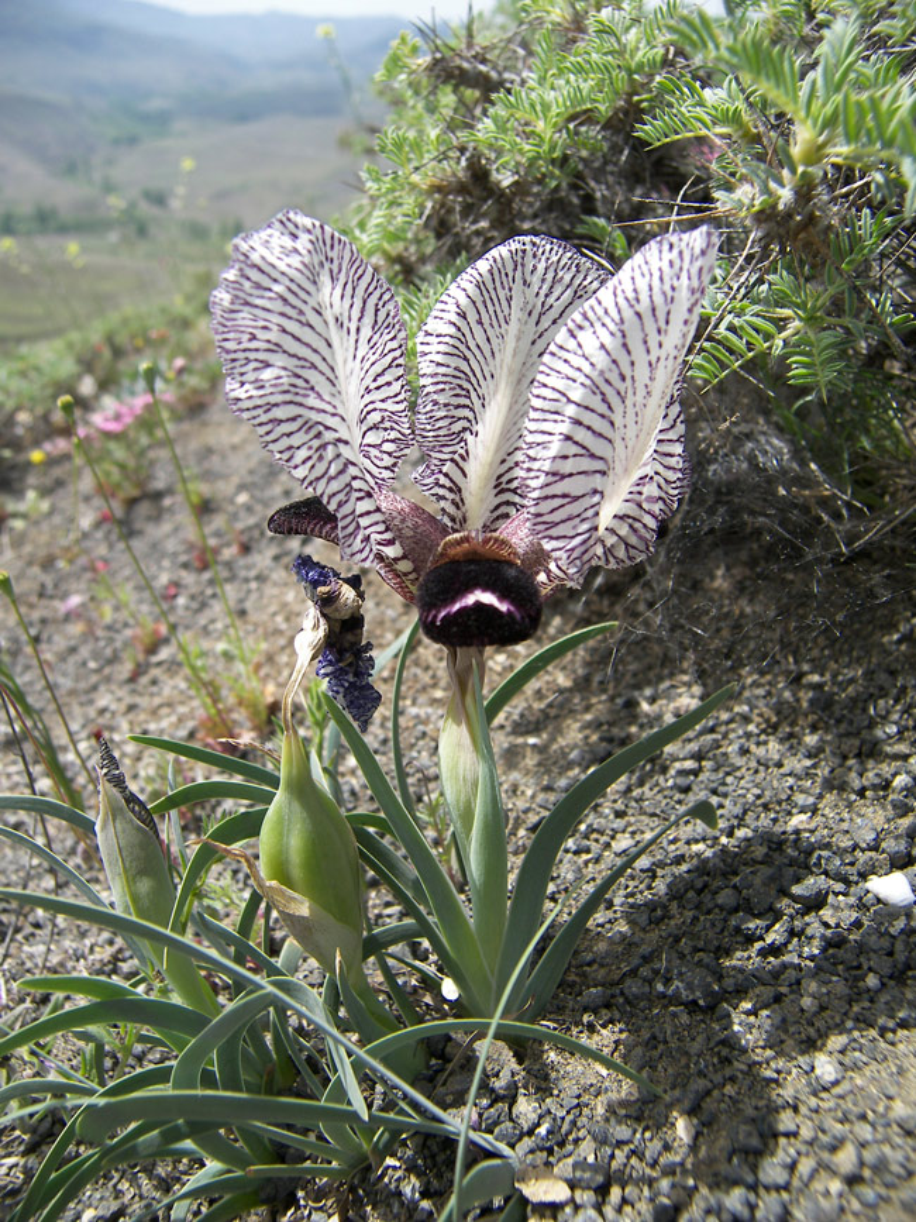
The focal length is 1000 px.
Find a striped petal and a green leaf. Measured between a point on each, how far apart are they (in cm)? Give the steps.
Striped petal: pixel (615, 412), depth ≈ 16.2 cm
Green leaf: pixel (237, 1114), depth ≈ 15.5 cm
Offset in the image plane ≈ 12.6 cm
Depth offset = 16.2 - 15.5 = 0.7 cm
Total distance = sqrt(offset in the image plane^2 + depth offset^2) = sqrt(12.6^2 + 0.7^2) = 12.6 cm
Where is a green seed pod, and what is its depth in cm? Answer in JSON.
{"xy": [313, 864], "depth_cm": 17.0}
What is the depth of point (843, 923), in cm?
19.6
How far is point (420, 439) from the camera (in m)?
0.196
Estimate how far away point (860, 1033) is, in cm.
17.3
